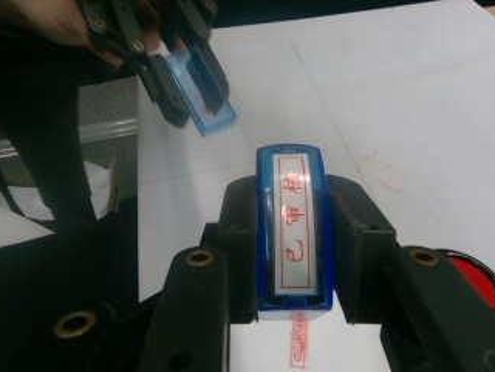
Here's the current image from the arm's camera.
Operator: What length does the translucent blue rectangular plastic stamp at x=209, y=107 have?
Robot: Looks like 5.5 cm.
